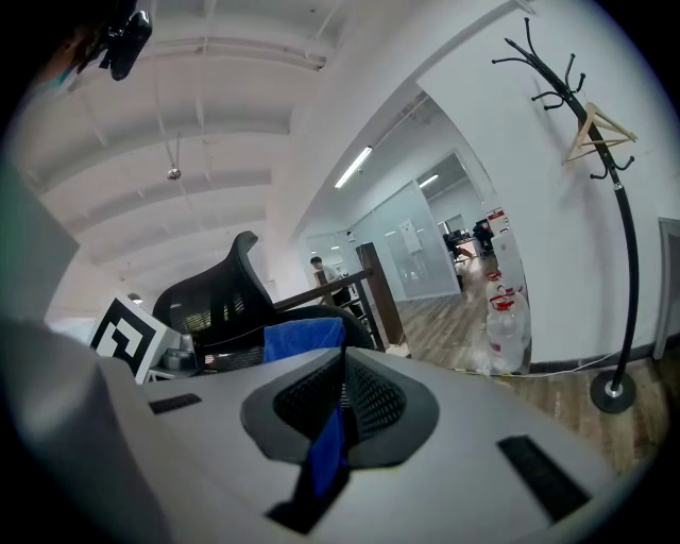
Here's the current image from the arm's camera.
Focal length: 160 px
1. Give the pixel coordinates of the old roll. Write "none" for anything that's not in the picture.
none
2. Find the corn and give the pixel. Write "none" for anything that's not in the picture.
none
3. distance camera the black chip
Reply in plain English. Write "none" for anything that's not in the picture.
none
